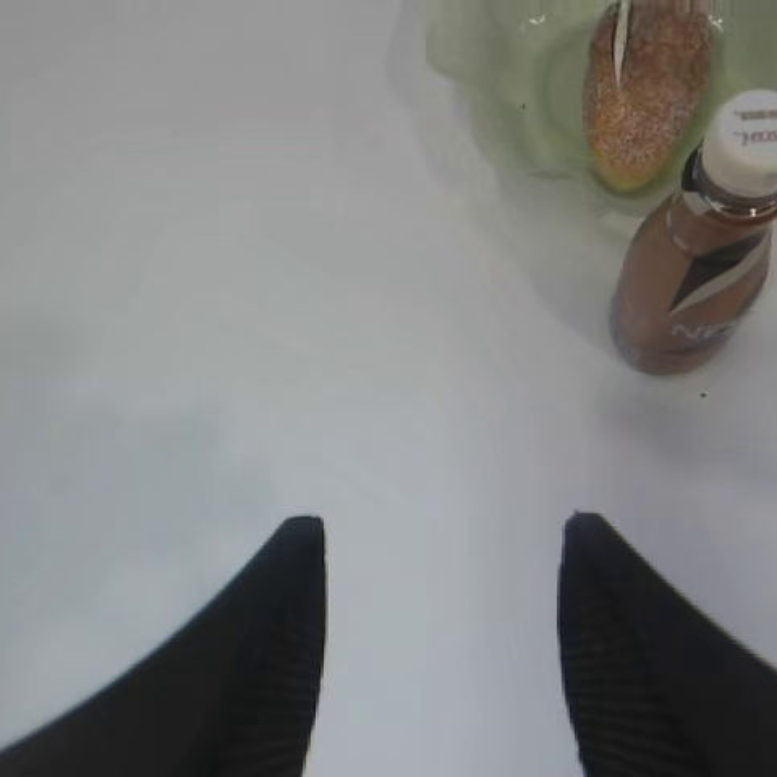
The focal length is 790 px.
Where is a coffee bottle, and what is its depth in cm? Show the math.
Location: (693, 275)
Opposite edges: (661, 206), (768, 260)
Size in the image = sqrt((768 - 661)^2 + (260 - 206)^2) = 120 px
Physical size: about 4.6 cm
Depth = focal length * physical size / size in the image = 790 * 4.6 / 120 = 30.3 cm
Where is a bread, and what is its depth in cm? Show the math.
Location: (640, 120)
Opposite edges: (586, 90), (699, 105)
Size in the image = sqrt((699 - 586)^2 + (105 - 90)^2) = 114 px
Physical size: about 5.5 cm
Depth = focal length * physical size / size in the image = 790 * 5.5 / 114 = 38.1 cm
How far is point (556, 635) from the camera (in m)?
0.359
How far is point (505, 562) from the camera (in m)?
0.372
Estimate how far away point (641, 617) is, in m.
0.088
